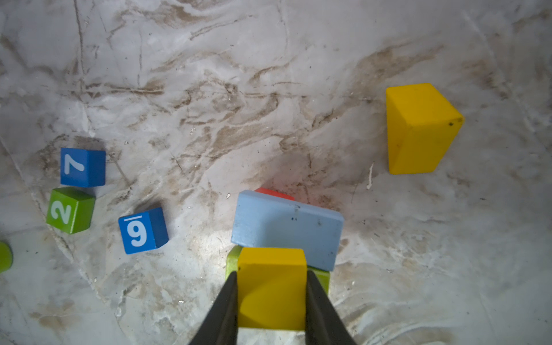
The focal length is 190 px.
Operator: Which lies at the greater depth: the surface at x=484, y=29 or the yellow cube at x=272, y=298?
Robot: surface at x=484, y=29
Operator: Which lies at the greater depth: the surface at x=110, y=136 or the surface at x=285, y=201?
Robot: surface at x=110, y=136
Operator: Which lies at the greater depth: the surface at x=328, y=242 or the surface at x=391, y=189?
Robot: surface at x=391, y=189
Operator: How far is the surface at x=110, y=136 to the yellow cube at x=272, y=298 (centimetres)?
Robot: 19.1
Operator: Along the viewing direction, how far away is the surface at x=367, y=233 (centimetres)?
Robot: 14.5
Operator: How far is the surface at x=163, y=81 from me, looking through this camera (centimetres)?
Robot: 16.4
